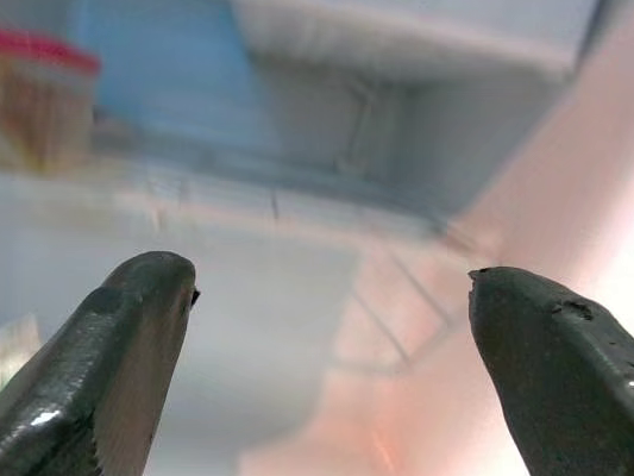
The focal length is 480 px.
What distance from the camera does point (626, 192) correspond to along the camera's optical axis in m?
0.180

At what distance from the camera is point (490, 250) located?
25.7cm

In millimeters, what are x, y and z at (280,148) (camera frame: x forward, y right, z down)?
(478, -37, -89)

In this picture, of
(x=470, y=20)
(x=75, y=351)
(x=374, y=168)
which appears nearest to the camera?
(x=75, y=351)

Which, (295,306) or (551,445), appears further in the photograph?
(295,306)

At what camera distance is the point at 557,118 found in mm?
222

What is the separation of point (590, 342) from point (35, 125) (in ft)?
0.875

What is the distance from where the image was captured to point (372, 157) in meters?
0.476

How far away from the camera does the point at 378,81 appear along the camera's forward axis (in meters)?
0.454

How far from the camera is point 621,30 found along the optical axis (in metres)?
0.194

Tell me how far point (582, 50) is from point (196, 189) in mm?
226

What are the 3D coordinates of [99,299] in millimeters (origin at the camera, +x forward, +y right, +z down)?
(72, -33, 9)

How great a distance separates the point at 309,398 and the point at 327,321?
0.064 meters

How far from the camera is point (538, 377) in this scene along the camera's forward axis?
79 mm

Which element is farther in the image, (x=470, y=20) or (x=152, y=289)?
(x=470, y=20)

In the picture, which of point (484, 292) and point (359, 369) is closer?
point (484, 292)

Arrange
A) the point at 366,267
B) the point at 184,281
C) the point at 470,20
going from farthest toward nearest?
the point at 366,267, the point at 470,20, the point at 184,281

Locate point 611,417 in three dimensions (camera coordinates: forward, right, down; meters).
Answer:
(0.064, 0.038, 0.023)

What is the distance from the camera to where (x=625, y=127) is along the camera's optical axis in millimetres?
185

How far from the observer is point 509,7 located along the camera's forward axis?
0.706ft

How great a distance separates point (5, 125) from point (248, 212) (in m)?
0.140

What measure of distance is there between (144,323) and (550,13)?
22.5cm

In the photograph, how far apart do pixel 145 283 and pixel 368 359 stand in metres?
0.309
